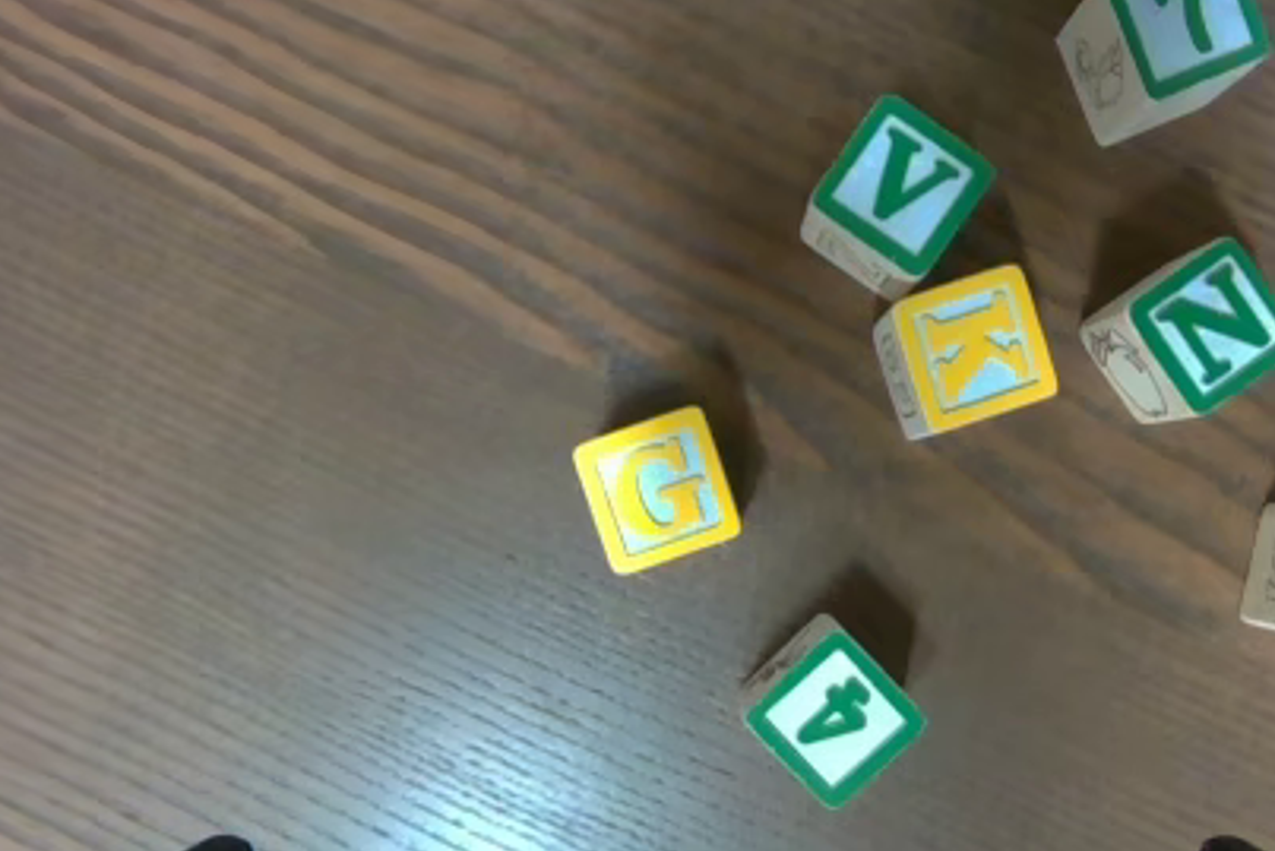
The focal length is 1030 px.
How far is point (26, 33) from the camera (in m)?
0.251
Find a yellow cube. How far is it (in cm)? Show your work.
Pixel: (653, 476)
Endpoints: (591, 513), (723, 468)
Span in pixels = sqrt((723 - 591)^2 + (513 - 468)^2) = 139 px
True span ≈ 3.0 cm
Depth = focal length * true span / span in pixels = 1030 * 3.0 / 139 = 22.2 cm
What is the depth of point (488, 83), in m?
0.251
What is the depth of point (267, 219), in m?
0.252
